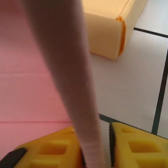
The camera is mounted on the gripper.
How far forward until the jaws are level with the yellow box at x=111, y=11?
2.2 in.
